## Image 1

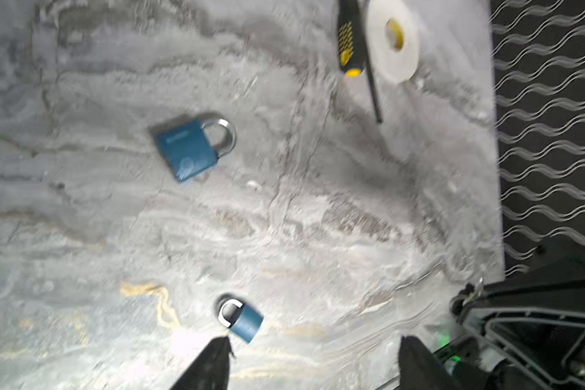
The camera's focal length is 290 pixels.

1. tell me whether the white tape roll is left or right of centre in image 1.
right
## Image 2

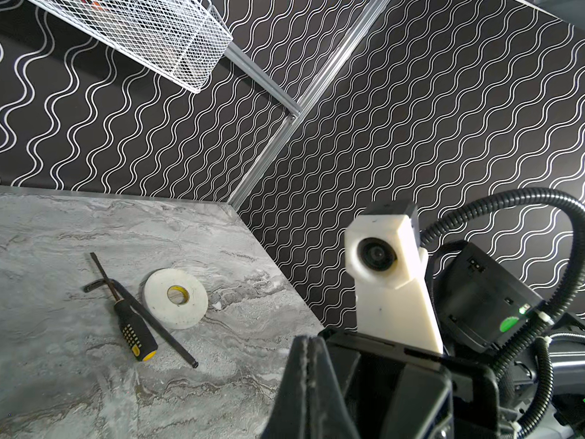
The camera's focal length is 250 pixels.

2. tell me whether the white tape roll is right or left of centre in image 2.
left
